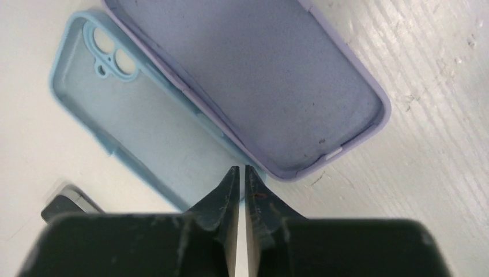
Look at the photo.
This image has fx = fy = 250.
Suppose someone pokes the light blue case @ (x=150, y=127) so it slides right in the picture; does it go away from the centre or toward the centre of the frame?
toward the centre
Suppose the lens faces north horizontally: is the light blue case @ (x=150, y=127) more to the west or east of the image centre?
west
